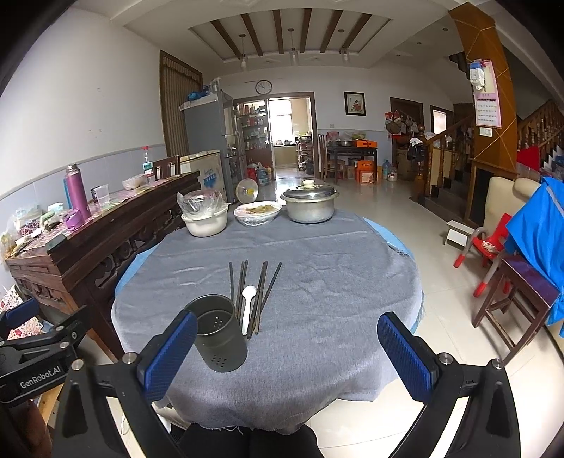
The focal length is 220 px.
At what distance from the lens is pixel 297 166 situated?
5186 mm

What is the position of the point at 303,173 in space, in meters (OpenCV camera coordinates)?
(0.439, -1.864, 5.138)

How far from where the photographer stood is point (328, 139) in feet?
14.19

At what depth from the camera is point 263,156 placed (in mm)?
4687

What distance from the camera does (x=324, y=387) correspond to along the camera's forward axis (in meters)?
0.27

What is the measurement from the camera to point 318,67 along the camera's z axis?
11.626 feet

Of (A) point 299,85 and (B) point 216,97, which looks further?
(A) point 299,85

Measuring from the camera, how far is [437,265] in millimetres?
1443

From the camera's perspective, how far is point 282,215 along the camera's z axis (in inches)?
34.74

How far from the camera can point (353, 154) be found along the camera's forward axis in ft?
13.47

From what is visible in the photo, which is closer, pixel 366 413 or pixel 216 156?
pixel 366 413

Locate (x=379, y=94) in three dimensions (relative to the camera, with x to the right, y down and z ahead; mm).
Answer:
(2180, -3590, 3764)

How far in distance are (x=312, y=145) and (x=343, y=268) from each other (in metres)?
4.79

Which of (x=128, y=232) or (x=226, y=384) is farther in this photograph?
(x=128, y=232)

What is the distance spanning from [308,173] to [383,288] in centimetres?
503.9

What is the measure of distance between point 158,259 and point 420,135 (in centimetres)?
353.6

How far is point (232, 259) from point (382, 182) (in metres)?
4.38

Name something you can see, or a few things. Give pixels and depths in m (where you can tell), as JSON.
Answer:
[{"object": "dark perforated utensil cup", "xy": [219, 333], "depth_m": 0.255}, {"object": "white spoon", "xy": [247, 308], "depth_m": 0.421}, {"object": "plastic bag", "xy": [200, 204], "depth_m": 0.711}, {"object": "lidded metal pot", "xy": [310, 204], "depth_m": 0.741}, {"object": "cluttered wooden sideboard", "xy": [88, 243]}, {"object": "grey cloth", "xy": [335, 292], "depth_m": 0.447}]
